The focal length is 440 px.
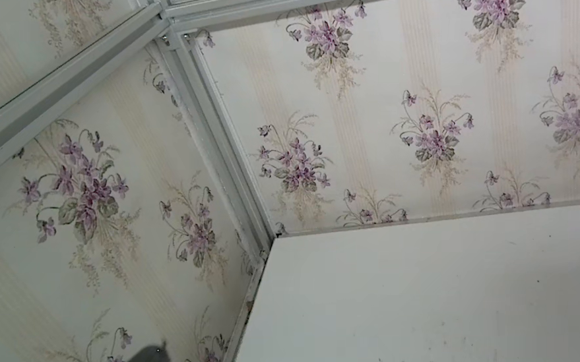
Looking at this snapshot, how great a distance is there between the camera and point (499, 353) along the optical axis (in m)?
0.508

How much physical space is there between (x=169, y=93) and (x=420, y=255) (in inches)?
15.98

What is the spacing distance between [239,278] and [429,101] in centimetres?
39.7

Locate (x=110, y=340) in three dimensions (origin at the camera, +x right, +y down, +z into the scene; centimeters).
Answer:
(-17.2, 14.7, 53.3)

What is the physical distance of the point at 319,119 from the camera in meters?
0.661

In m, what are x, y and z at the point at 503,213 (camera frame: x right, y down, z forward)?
(0.347, 0.052, 0.680)

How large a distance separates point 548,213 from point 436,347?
259 mm

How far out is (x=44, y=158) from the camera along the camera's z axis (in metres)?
0.463

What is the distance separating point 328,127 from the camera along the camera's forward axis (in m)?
0.666

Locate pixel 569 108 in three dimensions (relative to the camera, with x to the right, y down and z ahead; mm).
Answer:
(399, -94, 561)

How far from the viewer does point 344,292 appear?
65.7 centimetres

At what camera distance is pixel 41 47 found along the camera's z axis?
0.462m

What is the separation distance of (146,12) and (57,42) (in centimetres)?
10.7

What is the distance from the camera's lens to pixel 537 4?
49.7cm

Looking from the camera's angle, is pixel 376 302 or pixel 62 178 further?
pixel 376 302

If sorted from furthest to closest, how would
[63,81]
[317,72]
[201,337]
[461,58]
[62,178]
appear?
[201,337]
[317,72]
[461,58]
[62,178]
[63,81]

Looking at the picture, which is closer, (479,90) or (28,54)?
(28,54)

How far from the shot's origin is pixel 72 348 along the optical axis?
1.607ft

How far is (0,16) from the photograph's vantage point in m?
0.429

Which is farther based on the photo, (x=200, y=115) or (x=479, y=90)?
(x=200, y=115)

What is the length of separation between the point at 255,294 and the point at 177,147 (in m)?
0.257

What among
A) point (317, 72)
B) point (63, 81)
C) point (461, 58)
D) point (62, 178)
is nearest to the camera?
point (63, 81)

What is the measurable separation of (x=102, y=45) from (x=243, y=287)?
418 millimetres
